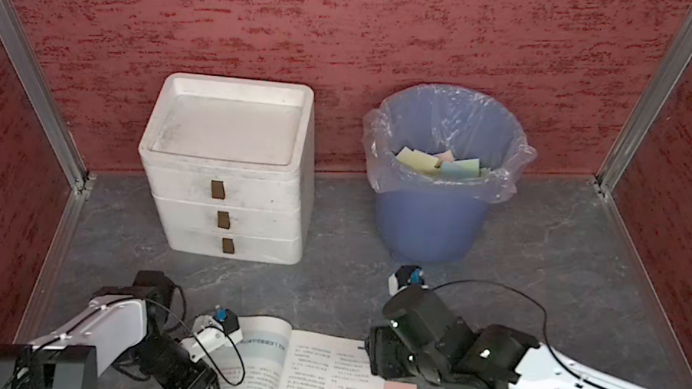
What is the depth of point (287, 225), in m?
1.001
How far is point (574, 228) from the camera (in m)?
1.152
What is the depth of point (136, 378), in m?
0.790
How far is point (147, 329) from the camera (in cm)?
69.3
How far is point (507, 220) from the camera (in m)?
1.163
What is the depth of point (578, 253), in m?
1.103
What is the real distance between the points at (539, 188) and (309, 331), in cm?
61.6
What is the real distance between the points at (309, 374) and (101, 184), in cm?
64.6
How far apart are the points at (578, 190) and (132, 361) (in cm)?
97.9
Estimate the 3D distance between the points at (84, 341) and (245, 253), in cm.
55.6
